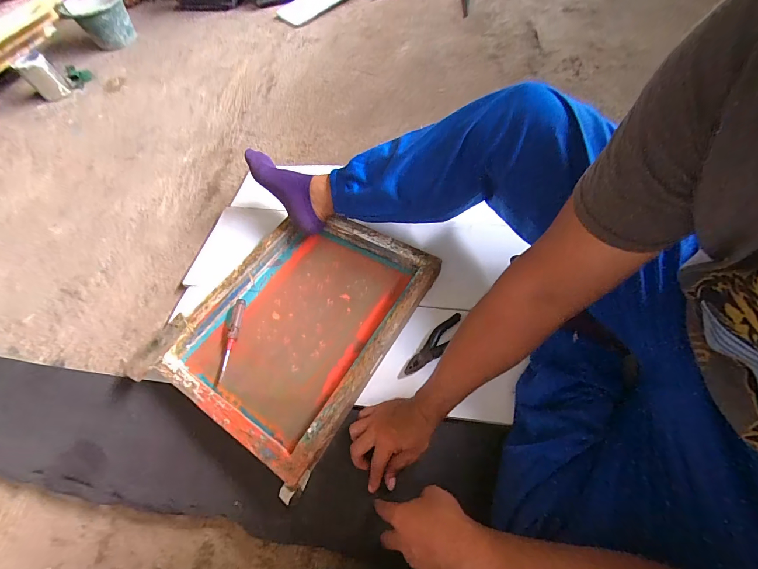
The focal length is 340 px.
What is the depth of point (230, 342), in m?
0.645
